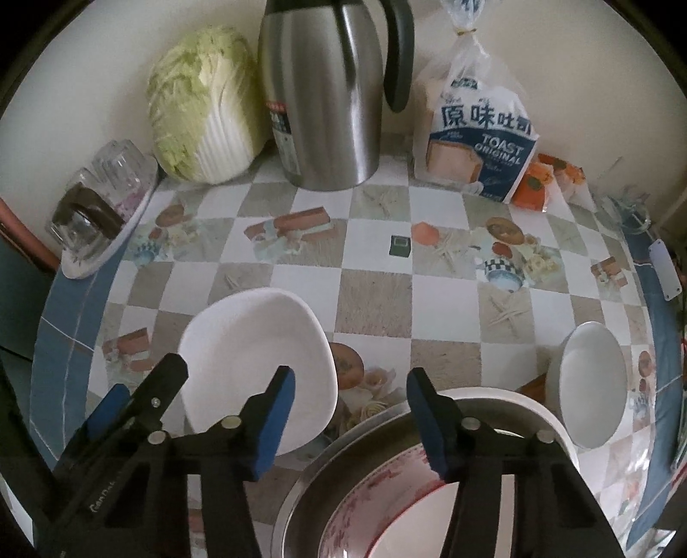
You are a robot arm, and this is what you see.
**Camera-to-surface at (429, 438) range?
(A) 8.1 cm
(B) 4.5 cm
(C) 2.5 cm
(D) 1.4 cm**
A

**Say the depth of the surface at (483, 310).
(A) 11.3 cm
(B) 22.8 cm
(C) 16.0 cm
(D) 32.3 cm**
B

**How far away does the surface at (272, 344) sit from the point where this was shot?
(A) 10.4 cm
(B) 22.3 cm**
B

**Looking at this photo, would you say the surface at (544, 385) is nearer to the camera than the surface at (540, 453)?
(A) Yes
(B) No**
B

